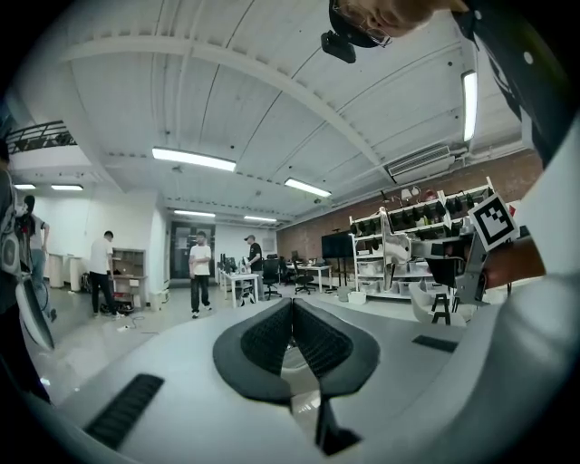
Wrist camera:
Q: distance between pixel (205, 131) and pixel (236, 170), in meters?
1.095 m
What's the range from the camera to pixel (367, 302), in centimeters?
260.2 cm
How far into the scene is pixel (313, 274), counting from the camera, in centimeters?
482.7 cm
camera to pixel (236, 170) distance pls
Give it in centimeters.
260.3 cm
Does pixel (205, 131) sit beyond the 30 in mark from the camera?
yes
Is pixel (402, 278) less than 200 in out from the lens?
yes
